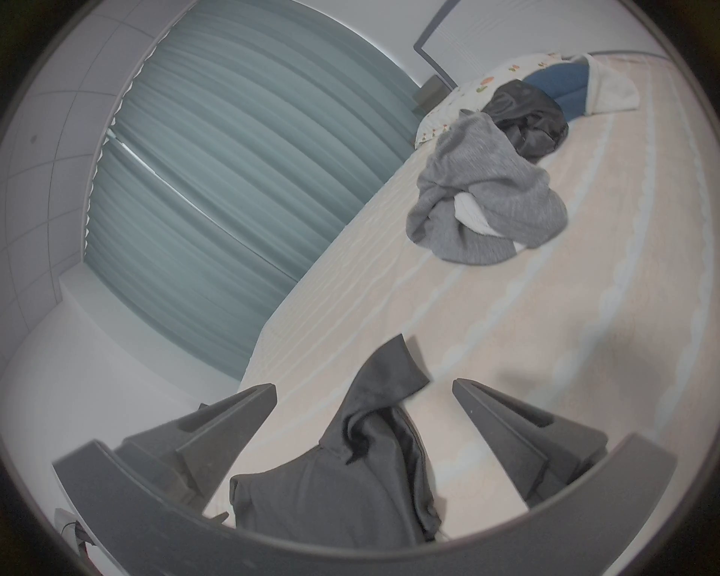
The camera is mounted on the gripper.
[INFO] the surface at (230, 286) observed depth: 1.46 m
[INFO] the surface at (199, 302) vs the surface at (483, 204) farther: the surface at (199, 302)
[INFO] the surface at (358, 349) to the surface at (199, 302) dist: 1.93 m
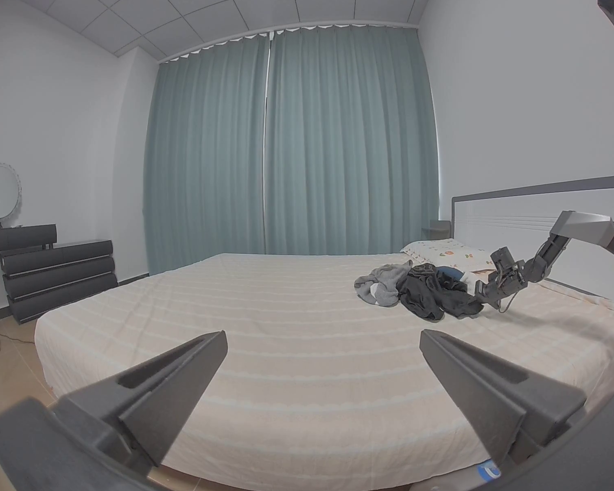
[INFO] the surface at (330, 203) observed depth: 1.91 m
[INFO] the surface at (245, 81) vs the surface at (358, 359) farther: the surface at (245, 81)
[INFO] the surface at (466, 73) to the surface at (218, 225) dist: 2.59 m
